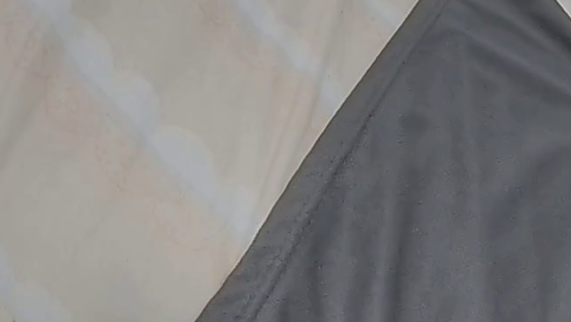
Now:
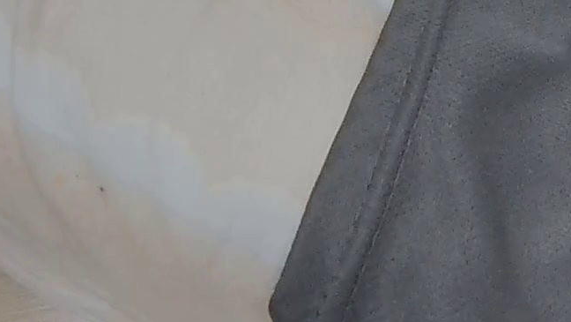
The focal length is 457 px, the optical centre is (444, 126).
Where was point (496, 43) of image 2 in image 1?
[319, 270]
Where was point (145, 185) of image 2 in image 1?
out of view
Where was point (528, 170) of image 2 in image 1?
out of view
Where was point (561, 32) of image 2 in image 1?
[389, 258]
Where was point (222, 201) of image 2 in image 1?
out of view
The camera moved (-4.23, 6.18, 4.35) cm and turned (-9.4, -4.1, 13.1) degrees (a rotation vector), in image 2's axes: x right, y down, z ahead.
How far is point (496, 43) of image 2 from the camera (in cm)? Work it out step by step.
Same point in image 1: (319, 270)
Lens distortion: too large to triangulate
Depth: about 14.0 cm
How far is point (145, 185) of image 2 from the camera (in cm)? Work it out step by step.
Same point in image 1: out of view, so can't triangulate
Depth: about 8.7 cm
